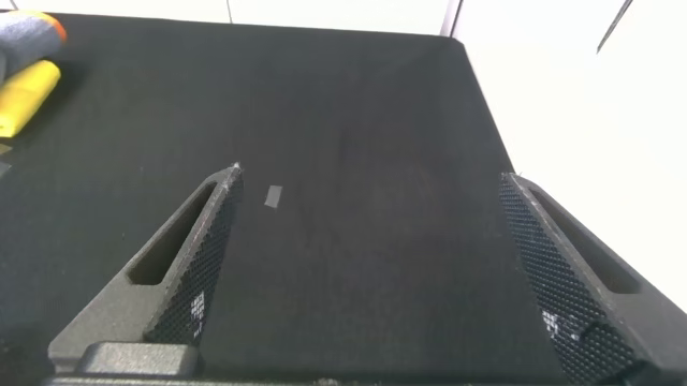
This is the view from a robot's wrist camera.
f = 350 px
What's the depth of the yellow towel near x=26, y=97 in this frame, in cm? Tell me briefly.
44.2 centimetres.
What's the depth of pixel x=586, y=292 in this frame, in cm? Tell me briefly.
7.9 centimetres.
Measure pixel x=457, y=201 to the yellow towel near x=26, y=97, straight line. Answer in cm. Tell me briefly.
roughly 55.3 centimetres
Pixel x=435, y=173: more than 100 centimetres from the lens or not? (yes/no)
no
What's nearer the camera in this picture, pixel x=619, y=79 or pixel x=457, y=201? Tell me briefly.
Looks like pixel x=619, y=79.
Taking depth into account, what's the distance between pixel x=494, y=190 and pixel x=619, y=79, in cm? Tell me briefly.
Roughly 15.6 centimetres.
